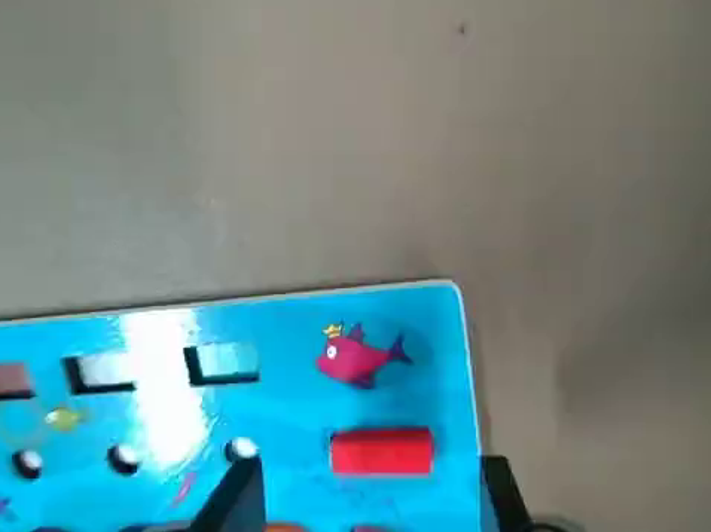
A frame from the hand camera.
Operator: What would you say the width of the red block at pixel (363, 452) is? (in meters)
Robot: 0.014 m
